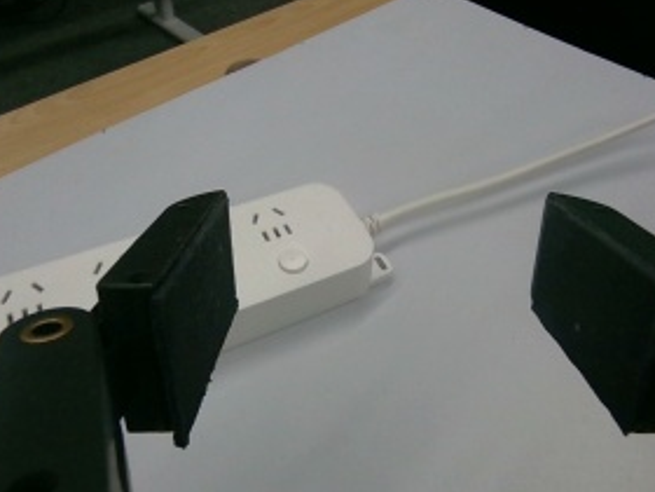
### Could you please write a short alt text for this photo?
A white power strip lies on a pale surface between two black gripper fingers.

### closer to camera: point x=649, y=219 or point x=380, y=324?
Point x=380, y=324

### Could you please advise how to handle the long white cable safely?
Please avoid pulling or sharply bending it, and lift the body it is attached to instead.

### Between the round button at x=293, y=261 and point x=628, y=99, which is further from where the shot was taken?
Point x=628, y=99

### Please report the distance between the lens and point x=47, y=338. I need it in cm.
7.2 cm

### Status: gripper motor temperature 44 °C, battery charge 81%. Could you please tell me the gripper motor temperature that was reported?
44 °C

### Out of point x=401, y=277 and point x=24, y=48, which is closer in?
Point x=401, y=277

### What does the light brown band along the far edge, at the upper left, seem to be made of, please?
Wood or wood-effect board

